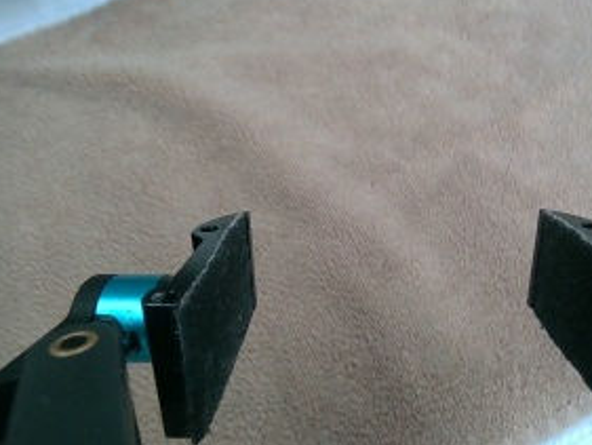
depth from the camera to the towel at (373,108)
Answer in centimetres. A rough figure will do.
Roughly 23cm from the viewpoint.

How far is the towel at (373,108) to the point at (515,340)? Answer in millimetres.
Around 130mm, point to point.

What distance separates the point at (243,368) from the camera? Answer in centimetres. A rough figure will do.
It's about 17cm away.

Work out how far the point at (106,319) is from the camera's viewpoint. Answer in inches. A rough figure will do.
3in or so.

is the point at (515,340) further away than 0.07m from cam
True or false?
true

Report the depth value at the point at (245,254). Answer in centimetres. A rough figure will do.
11cm or so.

